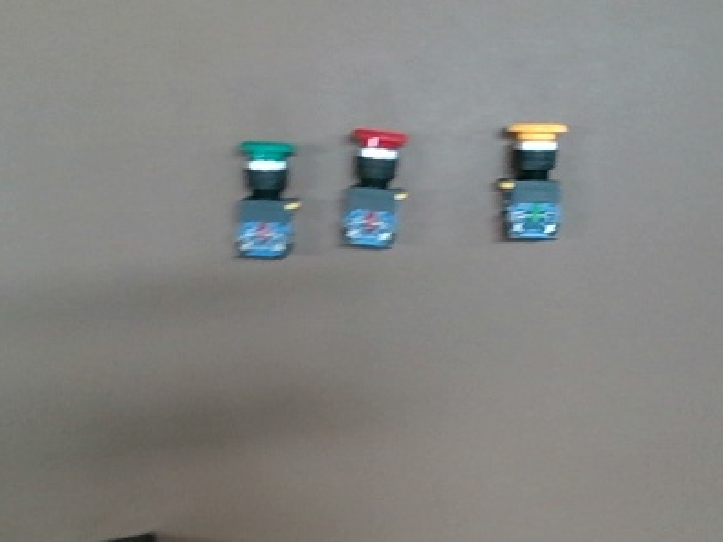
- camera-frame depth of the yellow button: 19.2 inches
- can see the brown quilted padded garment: no
